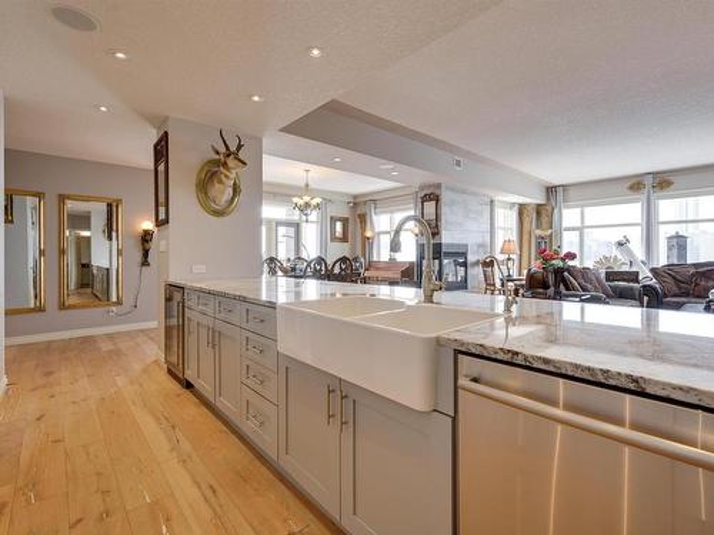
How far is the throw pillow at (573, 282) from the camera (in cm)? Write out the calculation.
Opposite edges: (565, 271), (580, 292)
Actual size ≈ 32.3 cm
Size in pixels = √((580 - 565)² + (292 - 271)²) = 26 px
Focal length ≈ 370 px
Depth = focal length · actual size / size in pixels = 370 · 32.3 / 26 = 459.7 cm
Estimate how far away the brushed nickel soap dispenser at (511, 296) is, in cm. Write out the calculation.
Opposite edges: (510, 282), (510, 314)
Actual size ≈ 14.4 cm
Size in pixels = 314 - 282 = 32 px
Depth = focal length · actual size / size in pixels = 370 · 14.4 / 32 = 166.5 cm
